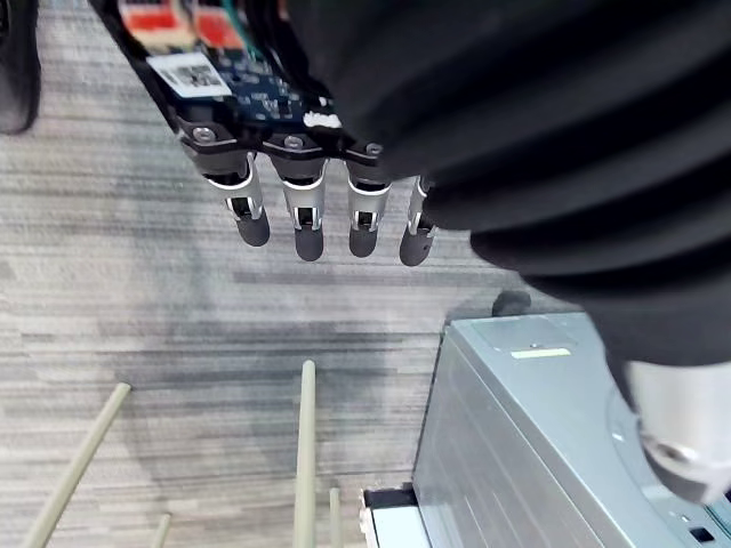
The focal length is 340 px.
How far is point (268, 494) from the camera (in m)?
0.91
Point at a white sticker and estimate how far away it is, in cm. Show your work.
Location: (189, 73)
Opposite edges: (187, 53), (190, 97)
Apparent span = √((190 - 187)² + (97 - 53)²) = 44 px
Actual span ≈ 1.1 cm
Depth = focal length × actual span / apparent span = 340 × 1.1 / 44 = 8.5 cm
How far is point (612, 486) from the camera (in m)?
0.36
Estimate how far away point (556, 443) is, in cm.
39.7
